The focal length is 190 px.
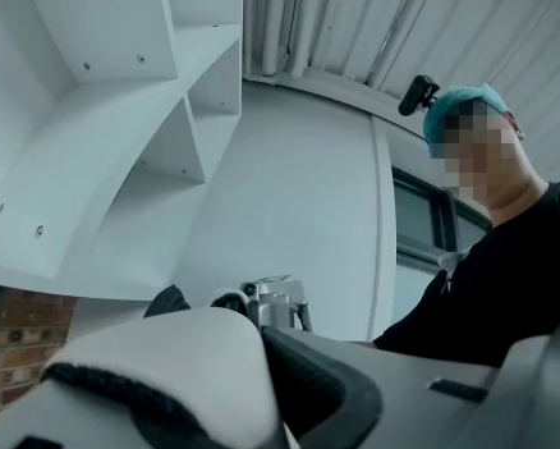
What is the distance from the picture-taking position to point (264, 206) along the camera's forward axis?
2.848 ft

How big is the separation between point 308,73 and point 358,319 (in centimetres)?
152.3

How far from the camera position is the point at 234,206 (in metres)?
0.84

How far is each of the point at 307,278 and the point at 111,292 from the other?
692mm

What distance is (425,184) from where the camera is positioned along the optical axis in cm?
161.3

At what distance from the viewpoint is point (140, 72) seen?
20.9 cm

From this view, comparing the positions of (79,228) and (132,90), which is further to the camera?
(132,90)

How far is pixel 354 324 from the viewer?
0.75 meters

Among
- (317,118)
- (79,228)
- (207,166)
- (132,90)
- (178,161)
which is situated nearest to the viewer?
(79,228)

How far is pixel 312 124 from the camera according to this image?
1.15 metres

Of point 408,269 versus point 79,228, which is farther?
point 408,269

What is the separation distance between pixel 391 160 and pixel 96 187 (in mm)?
1827

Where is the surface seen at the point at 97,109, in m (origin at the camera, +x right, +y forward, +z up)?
(-0.258, 0.186, 0.176)

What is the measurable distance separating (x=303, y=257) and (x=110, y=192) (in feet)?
2.39

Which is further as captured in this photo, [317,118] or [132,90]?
[317,118]

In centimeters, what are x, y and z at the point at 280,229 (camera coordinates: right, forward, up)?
(0.3, 84.0, -2.2)

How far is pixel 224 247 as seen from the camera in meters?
0.76

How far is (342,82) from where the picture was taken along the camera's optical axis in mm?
1217

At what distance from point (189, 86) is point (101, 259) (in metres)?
0.44

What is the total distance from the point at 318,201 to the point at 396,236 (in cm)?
71.1

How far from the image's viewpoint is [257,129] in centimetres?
105.1

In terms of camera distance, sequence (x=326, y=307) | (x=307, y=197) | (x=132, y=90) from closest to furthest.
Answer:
1. (x=132, y=90)
2. (x=326, y=307)
3. (x=307, y=197)

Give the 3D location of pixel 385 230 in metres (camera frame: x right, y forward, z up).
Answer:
(0.533, 0.936, -0.028)
